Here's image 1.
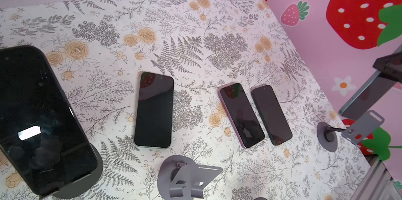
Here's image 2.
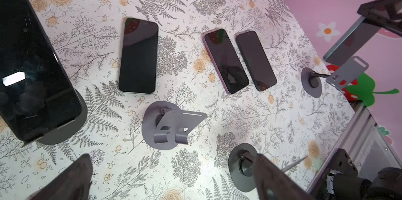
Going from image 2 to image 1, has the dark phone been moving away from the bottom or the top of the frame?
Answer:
The top.
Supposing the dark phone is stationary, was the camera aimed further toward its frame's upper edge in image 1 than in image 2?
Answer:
Yes.
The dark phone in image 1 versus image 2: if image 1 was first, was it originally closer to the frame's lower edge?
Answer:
Yes.
